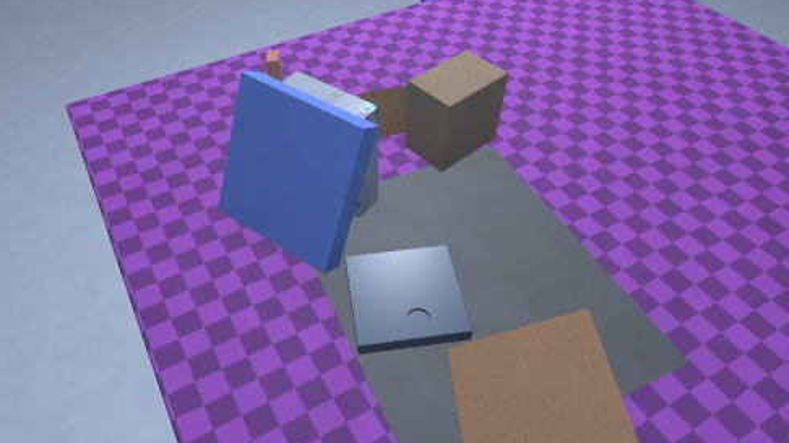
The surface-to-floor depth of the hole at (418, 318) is 4 millimeters.
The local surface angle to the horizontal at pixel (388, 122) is 69°.
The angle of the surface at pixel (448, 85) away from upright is 90°.
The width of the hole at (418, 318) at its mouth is 22 millimeters.
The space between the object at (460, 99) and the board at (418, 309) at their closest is 123 millimeters.
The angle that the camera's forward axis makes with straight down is 42°.
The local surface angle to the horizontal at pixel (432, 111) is 90°.
